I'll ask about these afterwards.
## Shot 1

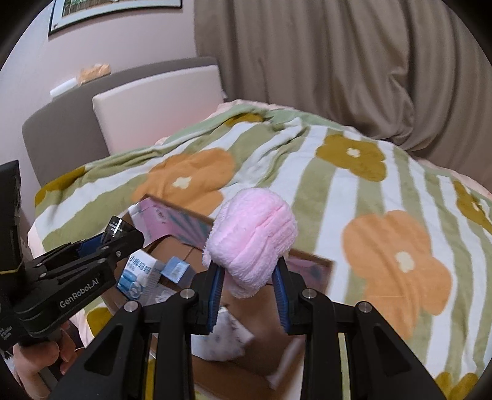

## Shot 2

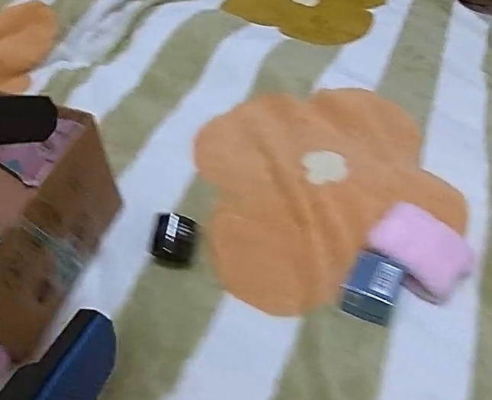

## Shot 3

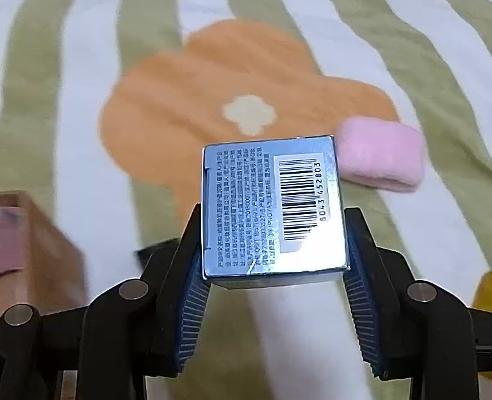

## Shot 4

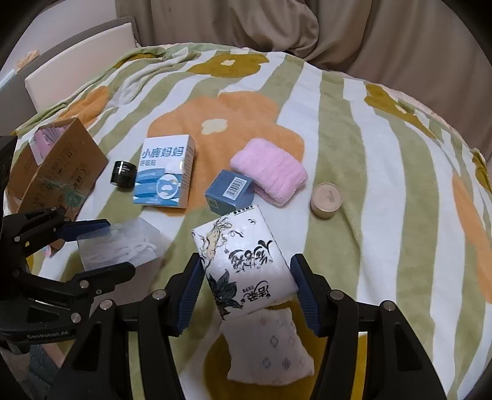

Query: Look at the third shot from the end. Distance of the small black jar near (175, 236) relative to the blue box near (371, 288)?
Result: 6 inches
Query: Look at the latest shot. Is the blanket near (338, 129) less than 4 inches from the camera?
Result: no
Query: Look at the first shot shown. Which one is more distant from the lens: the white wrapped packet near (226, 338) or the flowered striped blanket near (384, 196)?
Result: the flowered striped blanket
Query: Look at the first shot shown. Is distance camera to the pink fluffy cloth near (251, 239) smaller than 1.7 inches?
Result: no
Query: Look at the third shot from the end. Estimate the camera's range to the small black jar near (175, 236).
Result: 14 inches
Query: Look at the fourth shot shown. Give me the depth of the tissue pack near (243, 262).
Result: 4 inches
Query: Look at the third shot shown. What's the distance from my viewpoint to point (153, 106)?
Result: 14 inches
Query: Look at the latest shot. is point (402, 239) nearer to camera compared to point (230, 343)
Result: no
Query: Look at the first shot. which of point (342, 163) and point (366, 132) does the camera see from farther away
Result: point (366, 132)
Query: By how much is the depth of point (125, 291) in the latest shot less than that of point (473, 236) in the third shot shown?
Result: 6 inches
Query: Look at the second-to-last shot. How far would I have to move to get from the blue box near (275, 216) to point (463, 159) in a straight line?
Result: 12 inches
